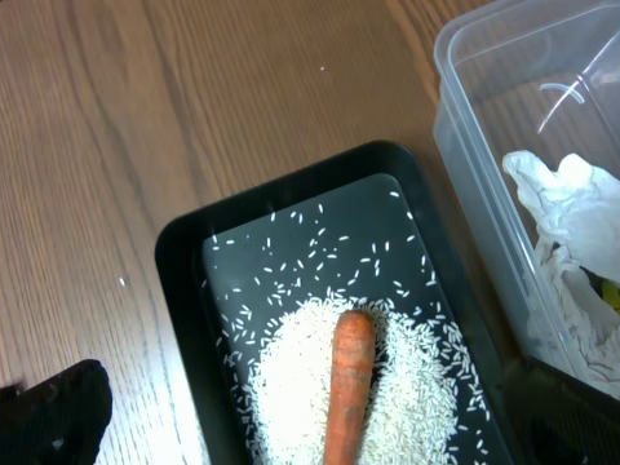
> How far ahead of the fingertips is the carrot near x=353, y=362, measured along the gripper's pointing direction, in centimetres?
Still 13 centimetres.
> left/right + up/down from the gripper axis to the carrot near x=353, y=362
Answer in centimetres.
In gripper coordinates, pointing the fingers straight at the carrot near x=353, y=362 calls for a shift of 3 centimetres right and 12 centimetres down.
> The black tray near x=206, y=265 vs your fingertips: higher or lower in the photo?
The black tray near x=206, y=265 is higher in the photo.
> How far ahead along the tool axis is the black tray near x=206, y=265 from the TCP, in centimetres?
I'd say 20 centimetres.
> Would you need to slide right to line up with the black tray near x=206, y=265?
No
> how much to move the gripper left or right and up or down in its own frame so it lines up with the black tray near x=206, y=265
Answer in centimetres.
Move the gripper 7 centimetres left and 9 centimetres down.
